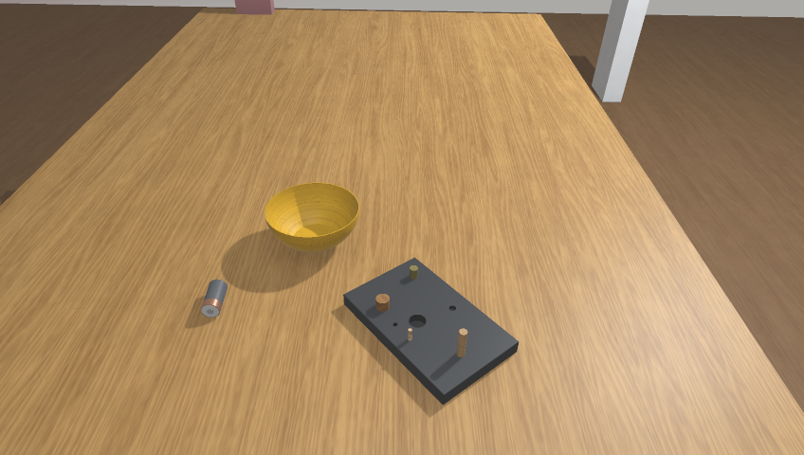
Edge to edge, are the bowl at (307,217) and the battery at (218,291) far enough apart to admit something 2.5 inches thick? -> Yes.
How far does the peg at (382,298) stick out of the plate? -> Approximately 0.6 inches.
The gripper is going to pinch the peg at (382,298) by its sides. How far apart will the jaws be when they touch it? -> Approximately 0.7 inches.
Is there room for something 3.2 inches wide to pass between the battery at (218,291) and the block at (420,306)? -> Yes.
